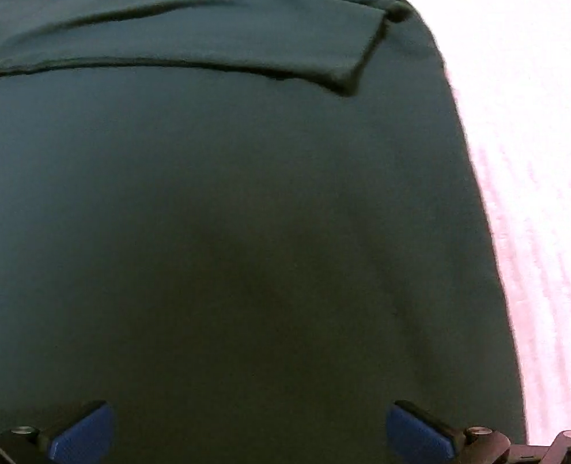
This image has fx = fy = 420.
Operator: Please give distance of point (203, 308) from point (401, 437). Answer in centimetres. Just the number.
Robot: 13.9
Operator: depth from camera for point (497, 339)
Answer in centimetres. Just the number.
Robot: 21.5
Operator: Checking: how far is point (207, 350) from my camera right now in centimetres? Just the number.
Robot: 21.5
